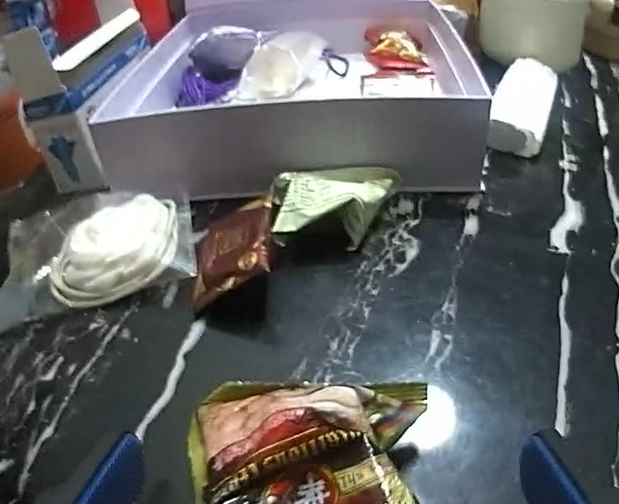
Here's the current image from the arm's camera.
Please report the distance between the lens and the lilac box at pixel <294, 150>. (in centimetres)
around 26.1 centimetres
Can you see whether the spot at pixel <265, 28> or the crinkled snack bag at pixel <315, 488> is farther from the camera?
the spot at pixel <265, 28>
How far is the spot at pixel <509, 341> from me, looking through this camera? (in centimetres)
around 19.3 centimetres
